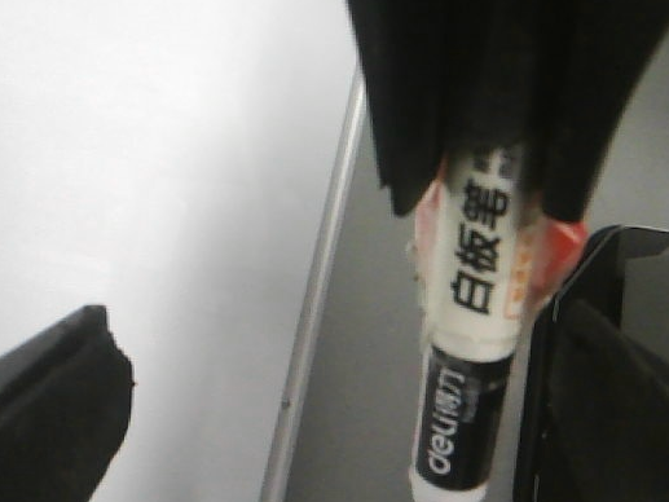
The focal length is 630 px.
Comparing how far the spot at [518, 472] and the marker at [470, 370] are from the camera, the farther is the spot at [518, 472].
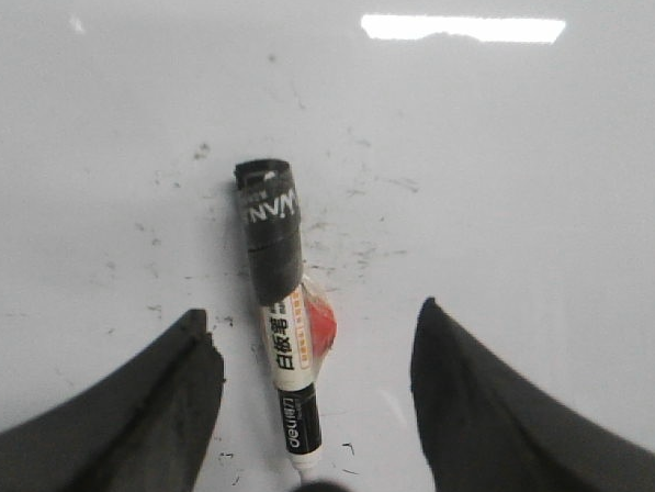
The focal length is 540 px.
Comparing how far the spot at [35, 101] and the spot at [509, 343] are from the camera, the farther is the spot at [509, 343].
